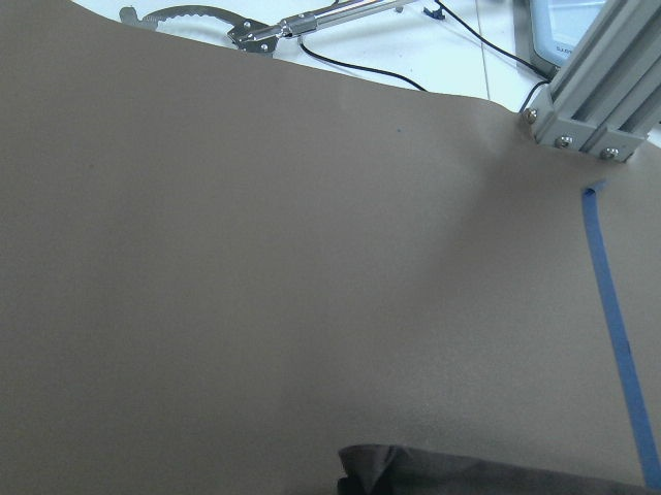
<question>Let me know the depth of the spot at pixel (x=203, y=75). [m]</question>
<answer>Roughly 0.29 m.</answer>
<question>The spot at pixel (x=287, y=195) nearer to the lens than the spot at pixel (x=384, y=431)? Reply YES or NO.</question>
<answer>NO.</answer>
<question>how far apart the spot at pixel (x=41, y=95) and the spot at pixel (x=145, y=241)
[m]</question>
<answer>Roughly 0.11 m.</answer>
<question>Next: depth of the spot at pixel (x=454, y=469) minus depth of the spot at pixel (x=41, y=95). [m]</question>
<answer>Roughly -0.07 m.</answer>
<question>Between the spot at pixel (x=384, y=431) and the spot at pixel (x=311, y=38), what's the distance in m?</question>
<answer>Roughly 0.43 m.</answer>
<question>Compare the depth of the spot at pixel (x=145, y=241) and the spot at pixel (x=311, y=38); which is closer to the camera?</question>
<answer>The spot at pixel (x=145, y=241).</answer>
